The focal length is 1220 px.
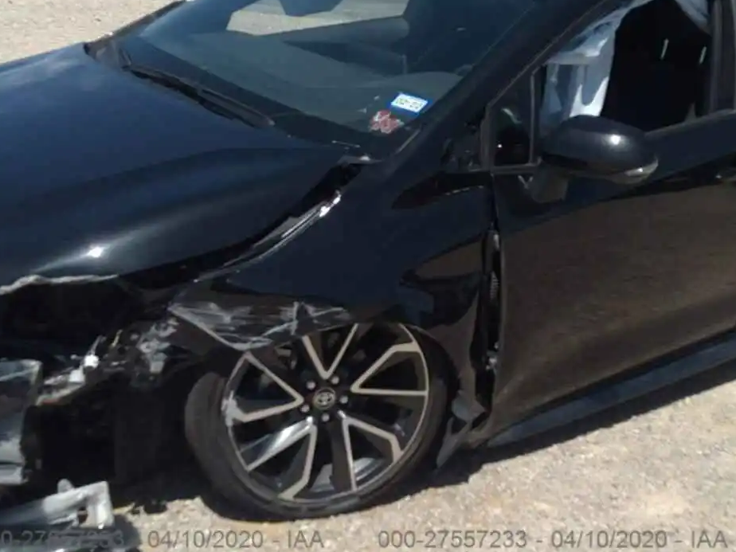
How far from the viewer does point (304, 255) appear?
318cm

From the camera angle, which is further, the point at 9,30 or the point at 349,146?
the point at 9,30

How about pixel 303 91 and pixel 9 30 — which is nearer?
pixel 303 91

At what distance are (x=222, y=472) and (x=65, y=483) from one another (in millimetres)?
419

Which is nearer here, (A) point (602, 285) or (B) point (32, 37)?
(A) point (602, 285)

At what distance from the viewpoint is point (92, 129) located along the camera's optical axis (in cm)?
355

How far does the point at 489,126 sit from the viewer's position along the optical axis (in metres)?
3.48

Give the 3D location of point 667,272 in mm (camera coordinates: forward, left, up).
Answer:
(3954, -967, 14)

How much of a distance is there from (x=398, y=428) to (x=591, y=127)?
1.01m

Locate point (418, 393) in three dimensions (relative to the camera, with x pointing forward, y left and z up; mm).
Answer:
(3464, -143, -331)

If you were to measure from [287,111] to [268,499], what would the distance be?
3.75 ft

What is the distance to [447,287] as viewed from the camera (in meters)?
3.37

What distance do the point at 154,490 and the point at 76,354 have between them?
682 mm

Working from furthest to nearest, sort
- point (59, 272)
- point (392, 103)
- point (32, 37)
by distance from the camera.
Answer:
point (32, 37) > point (392, 103) > point (59, 272)

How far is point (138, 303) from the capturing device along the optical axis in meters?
3.04

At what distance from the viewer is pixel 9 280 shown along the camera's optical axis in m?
2.98

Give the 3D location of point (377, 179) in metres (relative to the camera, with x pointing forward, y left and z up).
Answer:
(3.32, -0.02, 0.26)

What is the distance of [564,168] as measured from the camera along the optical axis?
349cm

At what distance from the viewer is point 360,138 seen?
3.45 metres

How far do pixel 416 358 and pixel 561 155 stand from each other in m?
0.70

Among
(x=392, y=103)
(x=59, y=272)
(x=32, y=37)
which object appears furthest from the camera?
(x=32, y=37)

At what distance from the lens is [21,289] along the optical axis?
2.97 meters

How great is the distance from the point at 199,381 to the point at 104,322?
29 centimetres
